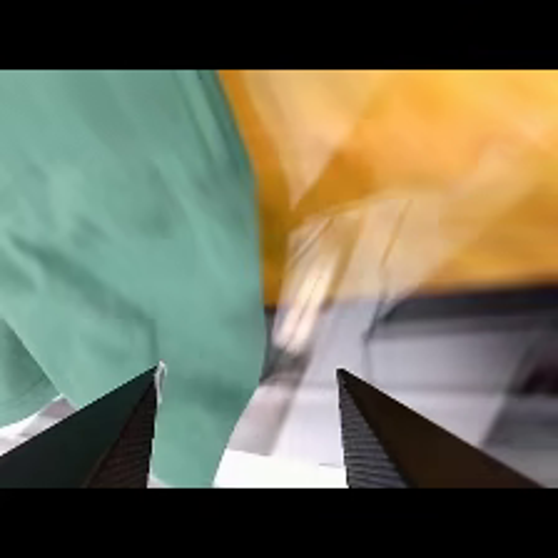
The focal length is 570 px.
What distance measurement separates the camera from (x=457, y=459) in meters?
0.133

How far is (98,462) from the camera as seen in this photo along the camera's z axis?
0.138 metres

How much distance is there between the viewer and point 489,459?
0.439 feet

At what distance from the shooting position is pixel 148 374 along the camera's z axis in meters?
0.188

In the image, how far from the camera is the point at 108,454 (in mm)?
144

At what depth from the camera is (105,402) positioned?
0.164 metres

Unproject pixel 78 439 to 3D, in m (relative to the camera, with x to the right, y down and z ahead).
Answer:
(-0.040, 0.032, 0.139)

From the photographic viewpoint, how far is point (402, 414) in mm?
159

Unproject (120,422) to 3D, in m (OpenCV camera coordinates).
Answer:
(-0.033, 0.030, 0.153)

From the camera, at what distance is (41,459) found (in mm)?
130

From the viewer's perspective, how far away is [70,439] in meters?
0.139
